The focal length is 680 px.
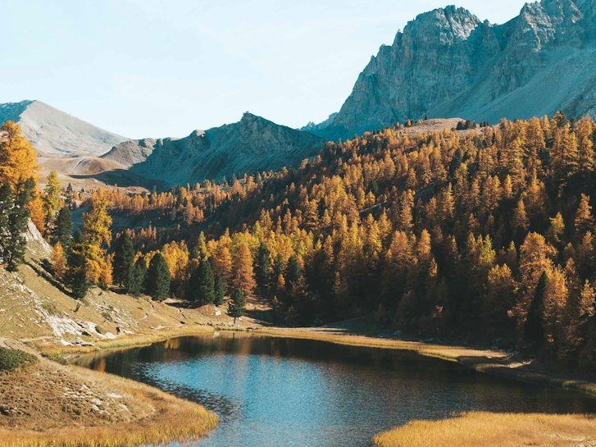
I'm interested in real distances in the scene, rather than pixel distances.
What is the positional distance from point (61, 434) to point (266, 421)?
17700 millimetres

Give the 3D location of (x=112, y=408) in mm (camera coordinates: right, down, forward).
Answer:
(-14590, 14825, 58850)

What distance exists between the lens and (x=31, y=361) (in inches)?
2357

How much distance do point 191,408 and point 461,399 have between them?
30432 mm

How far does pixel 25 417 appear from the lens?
5413 centimetres

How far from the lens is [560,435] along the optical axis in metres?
57.7

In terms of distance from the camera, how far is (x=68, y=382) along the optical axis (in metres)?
59.3

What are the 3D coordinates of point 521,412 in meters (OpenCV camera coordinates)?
(23.72, 19.71, 69.88)

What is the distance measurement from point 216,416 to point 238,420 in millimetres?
2113

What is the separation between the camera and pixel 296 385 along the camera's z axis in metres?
82.0

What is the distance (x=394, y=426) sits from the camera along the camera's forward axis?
61307 mm

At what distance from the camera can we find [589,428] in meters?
60.7

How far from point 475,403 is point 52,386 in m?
42.8

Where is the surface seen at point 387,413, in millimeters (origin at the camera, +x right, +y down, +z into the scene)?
(9158, 18583, 67365)

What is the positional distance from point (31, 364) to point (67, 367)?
3.82m

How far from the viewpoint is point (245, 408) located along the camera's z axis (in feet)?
225

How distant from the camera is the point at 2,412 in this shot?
54.2 metres

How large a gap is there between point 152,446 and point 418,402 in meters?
31.8
